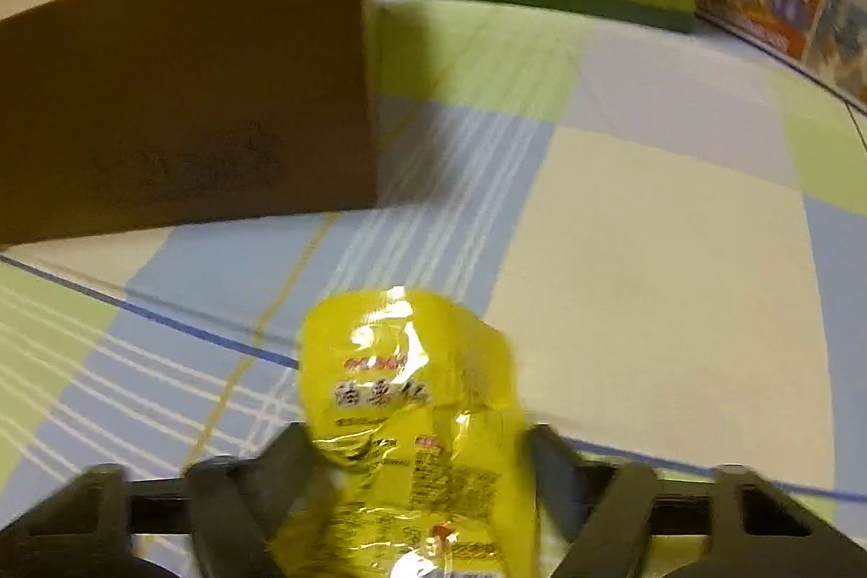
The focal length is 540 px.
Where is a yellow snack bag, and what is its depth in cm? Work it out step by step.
Position in the image: (406, 383)
Endpoints: (327, 455), (525, 426)
Size in the image = sqrt((525 - 327)^2 + (455 - 426)^2) = 200 px
Real size ≈ 5.1 cm
Distance = focal length * real size / size in the image = 540 * 5.1 / 200 = 13.8 cm
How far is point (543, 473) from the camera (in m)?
0.12
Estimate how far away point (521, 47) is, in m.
0.33
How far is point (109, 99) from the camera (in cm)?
17.1
